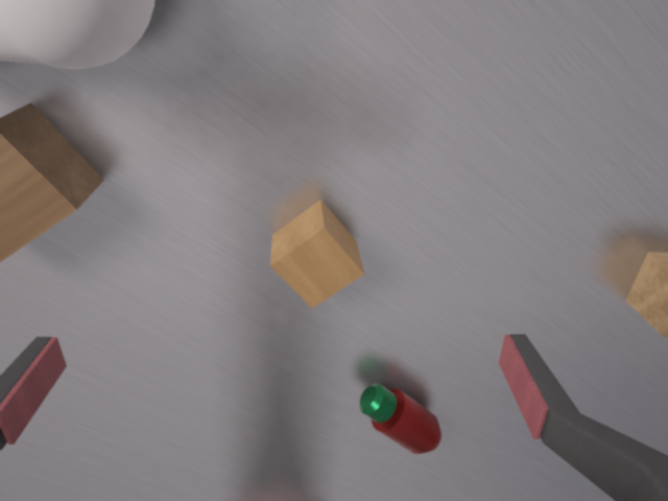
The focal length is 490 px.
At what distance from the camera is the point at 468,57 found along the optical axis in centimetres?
17.3

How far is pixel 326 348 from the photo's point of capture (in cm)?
23.3

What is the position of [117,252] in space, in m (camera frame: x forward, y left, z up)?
(0.200, 0.089, -0.001)

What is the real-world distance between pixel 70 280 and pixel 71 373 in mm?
53

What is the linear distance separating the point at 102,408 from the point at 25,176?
13.5 cm

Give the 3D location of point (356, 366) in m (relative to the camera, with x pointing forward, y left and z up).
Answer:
(0.241, -0.011, -0.057)

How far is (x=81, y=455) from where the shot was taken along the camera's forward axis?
257mm

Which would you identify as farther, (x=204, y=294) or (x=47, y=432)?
(x=47, y=432)

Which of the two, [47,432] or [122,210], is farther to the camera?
[47,432]

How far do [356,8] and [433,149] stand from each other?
0.058 meters

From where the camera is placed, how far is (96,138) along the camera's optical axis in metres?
0.177

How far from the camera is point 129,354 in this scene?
0.226m

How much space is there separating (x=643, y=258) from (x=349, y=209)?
0.138 metres

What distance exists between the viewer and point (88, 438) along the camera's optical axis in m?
0.251

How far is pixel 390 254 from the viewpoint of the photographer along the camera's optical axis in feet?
0.691

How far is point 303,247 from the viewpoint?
177 mm

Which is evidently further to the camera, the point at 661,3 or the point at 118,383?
the point at 118,383
